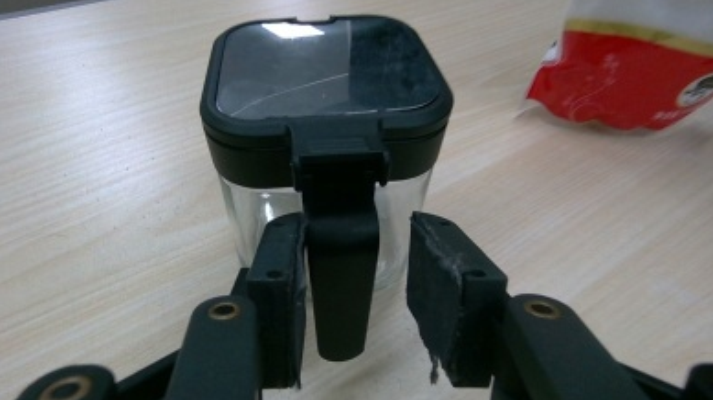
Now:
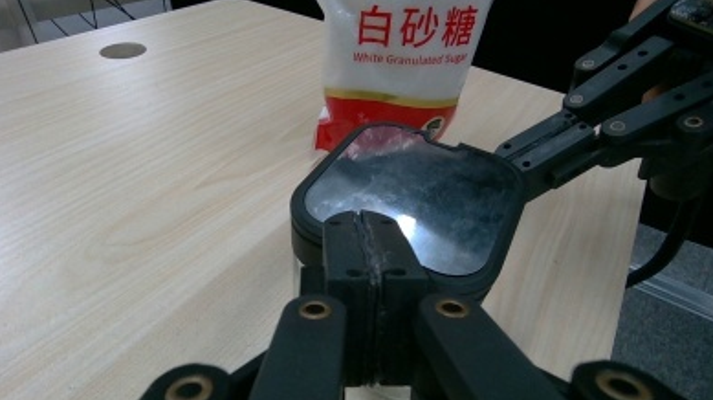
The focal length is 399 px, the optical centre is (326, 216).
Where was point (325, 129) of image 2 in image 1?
[546, 74]
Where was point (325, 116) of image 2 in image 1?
[554, 57]
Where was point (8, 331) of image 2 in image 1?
[206, 212]
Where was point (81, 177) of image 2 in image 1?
hidden
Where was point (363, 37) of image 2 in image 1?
out of view
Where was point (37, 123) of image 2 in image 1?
hidden
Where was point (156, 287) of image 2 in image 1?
hidden
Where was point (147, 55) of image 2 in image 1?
out of view
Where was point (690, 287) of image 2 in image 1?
out of view
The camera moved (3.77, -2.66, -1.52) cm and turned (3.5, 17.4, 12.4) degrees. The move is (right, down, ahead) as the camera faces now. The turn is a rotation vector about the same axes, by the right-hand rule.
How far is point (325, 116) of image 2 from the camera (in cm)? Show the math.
Match in image 1: (554, 57)
Lens distortion: small
With the camera's turn undone = (554, 57) rotated by (-3.5, -17.4, -12.4) degrees = (380, 71)
Parallax in x = 380 - 325 = 55 px
Pixels from centre = 380 - 326 = 54 px
Depth = (focal length * move right - pixels from centre * move ahead) / parallax = (399 * 3.77 - 54 * (-1.52)) / 55 = (1504.23 - (-82.08)) / 55 = 1586.31 / 55 = 28.8 cm
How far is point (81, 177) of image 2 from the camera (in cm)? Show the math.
Match in image 1: hidden, so can't triangulate
Depth: about 28.1 cm
